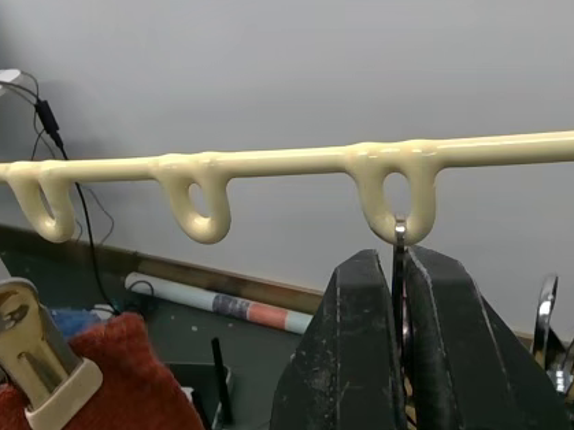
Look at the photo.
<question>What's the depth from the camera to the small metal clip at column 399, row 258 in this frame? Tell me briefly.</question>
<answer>Close to 96 mm.</answer>
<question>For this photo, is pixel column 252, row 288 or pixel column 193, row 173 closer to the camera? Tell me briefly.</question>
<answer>Should be pixel column 193, row 173.</answer>
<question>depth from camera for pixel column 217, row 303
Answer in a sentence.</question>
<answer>The camera is 1251 mm from pixel column 217, row 303.</answer>
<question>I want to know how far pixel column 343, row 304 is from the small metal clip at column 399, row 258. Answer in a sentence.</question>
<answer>My estimate is 23 mm.</answer>
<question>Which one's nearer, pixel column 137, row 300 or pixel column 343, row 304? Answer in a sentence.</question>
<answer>The closer one is pixel column 343, row 304.</answer>
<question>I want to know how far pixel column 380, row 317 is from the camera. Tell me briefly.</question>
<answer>Roughly 73 mm from the viewpoint.</answer>
